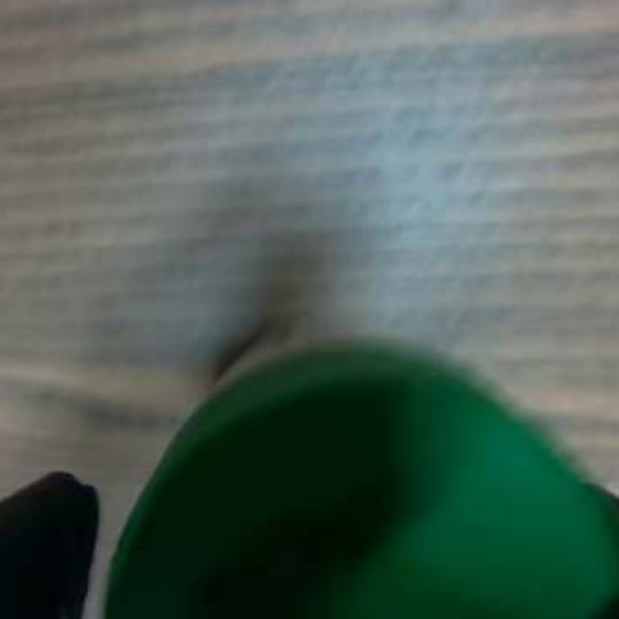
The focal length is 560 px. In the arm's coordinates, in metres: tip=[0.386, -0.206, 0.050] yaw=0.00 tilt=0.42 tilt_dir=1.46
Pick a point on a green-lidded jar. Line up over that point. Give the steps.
Green-lidded jar: at (361, 496)
Going straight down, the gripper lands at: (318, 508)
Error right in the picture: about 0.004 m
Error up in the picture: about 0.013 m
Picture right, in the arm's axes = (cos(yaw), sin(yaw)) = (cos(0.00), sin(0.00)) = (1.000, 0.000)
Picture up, in the arm's axes = (-sin(yaw), cos(yaw)) = (0.000, 1.000)
Move = error right * picture right + error up * picture up = 0.004 * (1.000, 0.000) + 0.013 * (0.000, 1.000) = (0.004, 0.013) m
Target = tip + move = (0.386, -0.206) + (0.004, 0.013) = (0.390, -0.193) m
Distance to move = sqrt(0.004^2 + 0.013^2) = 0.014 m
Lined up to begin with (within 0.02 m)? 0.014 < 0.02, so yes
